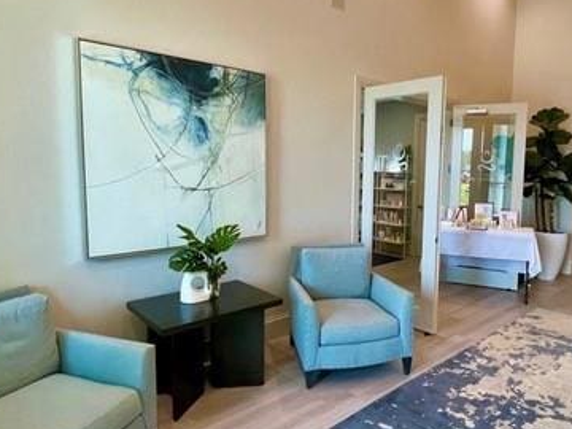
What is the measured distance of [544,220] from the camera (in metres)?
5.74

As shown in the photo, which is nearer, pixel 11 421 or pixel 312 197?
pixel 11 421

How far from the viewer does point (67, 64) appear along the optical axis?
2.57m

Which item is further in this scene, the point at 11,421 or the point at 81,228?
the point at 81,228

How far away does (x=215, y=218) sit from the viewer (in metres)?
3.17

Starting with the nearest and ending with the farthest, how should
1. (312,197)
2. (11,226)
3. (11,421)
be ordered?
(11,421) < (11,226) < (312,197)

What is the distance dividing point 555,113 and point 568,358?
380 centimetres

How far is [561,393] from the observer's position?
8.79ft

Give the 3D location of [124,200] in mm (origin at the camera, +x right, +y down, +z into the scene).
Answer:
(-969, -87, 2767)

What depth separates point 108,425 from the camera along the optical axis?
1.95 metres

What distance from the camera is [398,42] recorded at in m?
4.38

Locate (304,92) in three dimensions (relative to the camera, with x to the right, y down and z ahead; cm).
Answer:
(18, -105, 364)

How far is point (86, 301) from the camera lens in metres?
2.76

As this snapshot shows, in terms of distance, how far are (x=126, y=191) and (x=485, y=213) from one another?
13.3 feet

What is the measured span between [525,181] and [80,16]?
5.48m

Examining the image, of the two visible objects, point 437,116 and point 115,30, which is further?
point 437,116

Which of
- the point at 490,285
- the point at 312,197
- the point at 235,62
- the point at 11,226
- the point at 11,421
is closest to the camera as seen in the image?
the point at 11,421

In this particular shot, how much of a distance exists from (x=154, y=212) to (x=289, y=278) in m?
1.14

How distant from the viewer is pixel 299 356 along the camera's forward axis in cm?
302

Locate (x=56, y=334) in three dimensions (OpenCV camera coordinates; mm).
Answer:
(-1160, 616, 2369)

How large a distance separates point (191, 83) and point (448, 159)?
129 inches

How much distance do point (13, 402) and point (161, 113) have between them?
172cm

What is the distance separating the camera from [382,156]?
13.3 feet
